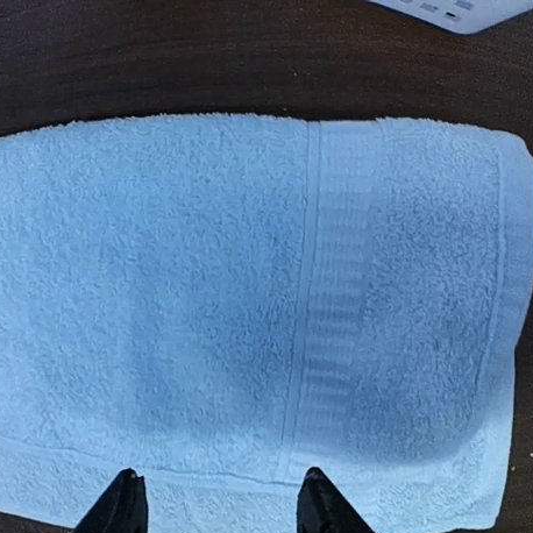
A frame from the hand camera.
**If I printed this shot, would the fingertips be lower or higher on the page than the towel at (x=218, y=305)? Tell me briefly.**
The fingertips are lower in the shot.

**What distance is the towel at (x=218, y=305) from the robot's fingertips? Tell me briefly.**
Around 6.7cm to the towel.

